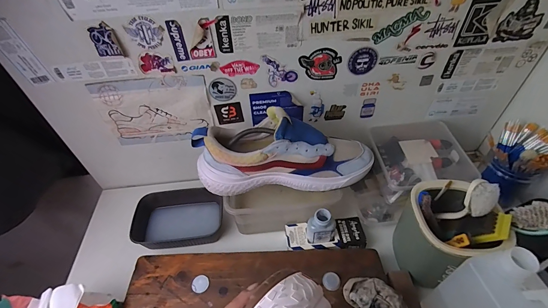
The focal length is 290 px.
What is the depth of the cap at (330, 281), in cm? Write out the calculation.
Edges: (331, 271), (331, 291)
Physical span parallel to the image plane ≈ 3.1 cm
Span in the image = 291 - 271 = 20 px
Depth = focal length · physical span / span in the image = 290 · 3.1 / 20 = 45.0 cm
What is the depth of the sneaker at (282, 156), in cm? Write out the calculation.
Edges: (197, 159), (371, 150)
Physical span parallel to the image plane ≈ 29.0 cm
Span in the image = √((371 - 197)² + (159 - 150)²) = 174 px
Depth = focal length · physical span / span in the image = 290 · 29.0 / 174 = 48.3 cm
